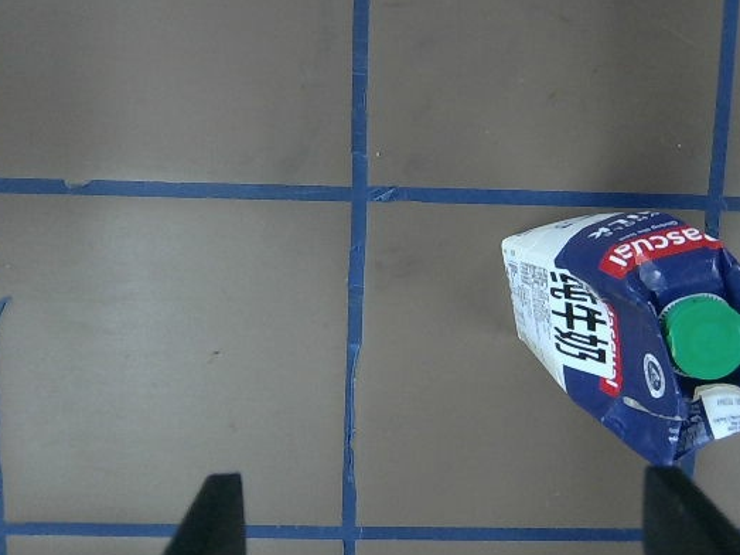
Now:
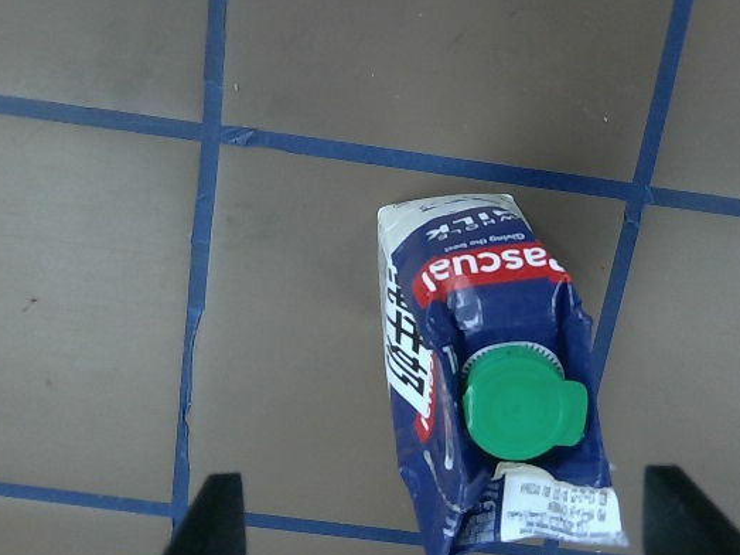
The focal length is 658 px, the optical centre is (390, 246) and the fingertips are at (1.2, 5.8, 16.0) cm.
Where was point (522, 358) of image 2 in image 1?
[705, 303]
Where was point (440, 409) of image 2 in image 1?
[631, 364]
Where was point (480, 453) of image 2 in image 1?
[686, 378]
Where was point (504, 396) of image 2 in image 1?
[697, 332]
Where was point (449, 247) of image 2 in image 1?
[621, 237]
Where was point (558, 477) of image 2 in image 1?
out of view
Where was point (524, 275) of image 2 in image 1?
[688, 247]
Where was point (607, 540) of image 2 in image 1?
out of view
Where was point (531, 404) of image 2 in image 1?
[718, 335]
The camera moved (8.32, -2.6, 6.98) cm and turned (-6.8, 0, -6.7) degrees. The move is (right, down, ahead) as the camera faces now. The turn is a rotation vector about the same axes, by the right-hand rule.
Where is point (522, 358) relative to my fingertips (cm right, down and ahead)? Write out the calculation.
In image 1: (705, 303)
Lens distortion: small
Without the rotation = (705, 303) rotated by (6.8, 0, 6.7) degrees = (699, 261)
Parallax in x = 699 - 522 = 177 px
Pixels from centre = 699 - 390 = 309 px
Depth = (focal length * move right - pixels from centre * move ahead) / parallax = (658 * 8.32 - 309 * 6.98) / 177 = (5474.56 - 2156.82) / 177 = 3317.74 / 177 = 18.7 cm
Right of the camera = (x - centre x) * depth / focal length = (522 - 390) * 18.7 / 658 = 3.8 cm
Down from the camera = (y - centre y) * depth / focal length = (358 - 246) * 18.7 / 658 = 3.2 cm
Offset = (right, down, depth) - fingertips = (3.8, 3.2, 18.7) - (1.2, 5.8, 16.0) = (2.6, -2.6, 2.7) cm
Is that point where the fingertips would close? no
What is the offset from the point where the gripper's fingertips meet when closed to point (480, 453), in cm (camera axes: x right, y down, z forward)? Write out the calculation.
In image 1: (686, 378)
Lens distortion: small
Without the rotation = (686, 378) rotated by (6.8, 0, 6.7) degrees = (668, 331)
Parallax in x = 668 - 480 = 188 px
Pixels from centre = 668 - 390 = 278 px
Depth = (focal length * move right - pixels from centre * move ahead) / parallax = (658 * 8.32 - 278 * 6.98) / 188 = (5474.56 - 1940.44) / 188 = 3534.12 / 188 = 18.8 cm
Right of the camera = (x - centre x) * depth / focal length = (480 - 390) * 18.8 / 658 = 2.6 cm
Down from the camera = (y - centre y) * depth / focal length = (453 - 246) * 18.8 / 658 = 5.9 cm
Offset = (right, down, depth) - fingertips = (2.6, 5.9, 18.8) - (1.2, 5.8, 16.0) = (1.4, 0.1, 2.8) cm
Is that point where the fingertips would close? no
